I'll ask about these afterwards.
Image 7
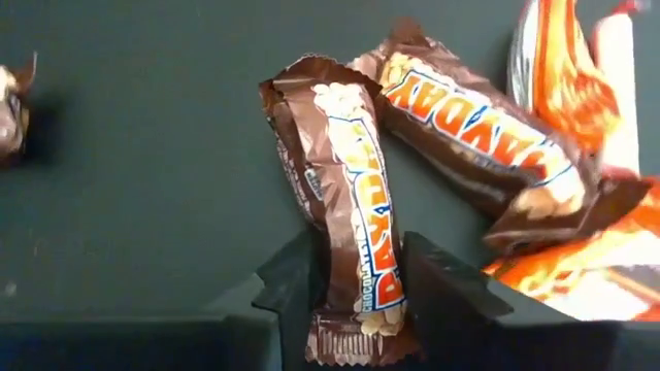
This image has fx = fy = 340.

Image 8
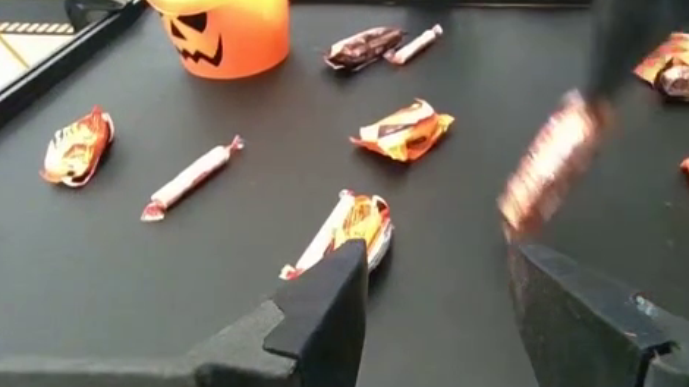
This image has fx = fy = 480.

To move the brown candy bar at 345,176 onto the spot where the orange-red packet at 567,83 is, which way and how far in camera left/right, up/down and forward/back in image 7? Right by 6.9 centimetres, then up by 2.9 centimetres, then forward by 0.8 centimetres
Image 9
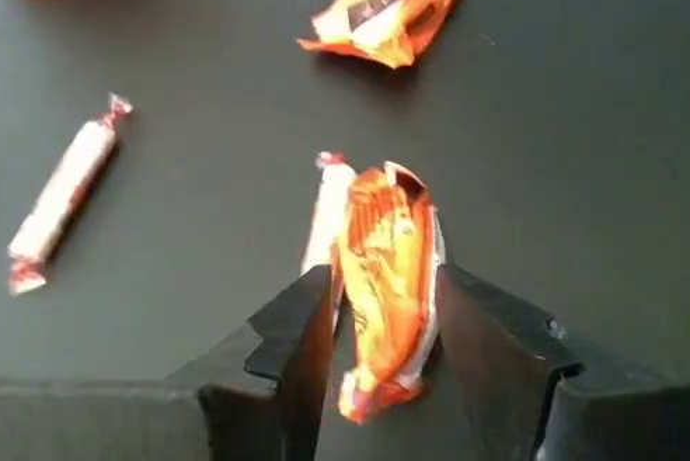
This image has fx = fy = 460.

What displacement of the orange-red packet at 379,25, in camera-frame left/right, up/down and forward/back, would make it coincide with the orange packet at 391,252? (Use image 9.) Right by 0.0 centimetres, then down by 8.5 centimetres, then back by 4.7 centimetres
